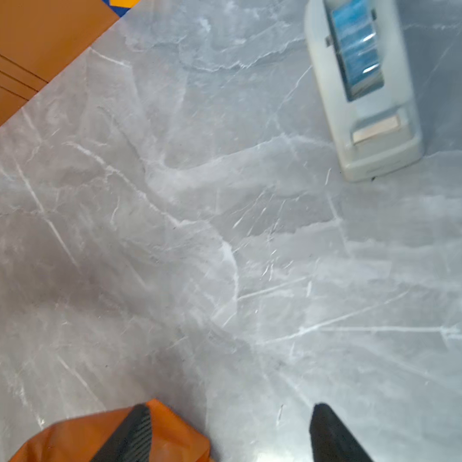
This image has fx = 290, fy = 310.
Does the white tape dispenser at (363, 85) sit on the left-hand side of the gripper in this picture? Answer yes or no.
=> No.
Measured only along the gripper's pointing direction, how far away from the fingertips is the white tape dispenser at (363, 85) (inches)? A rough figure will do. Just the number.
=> 6
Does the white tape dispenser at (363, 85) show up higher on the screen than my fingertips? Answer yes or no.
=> Yes.
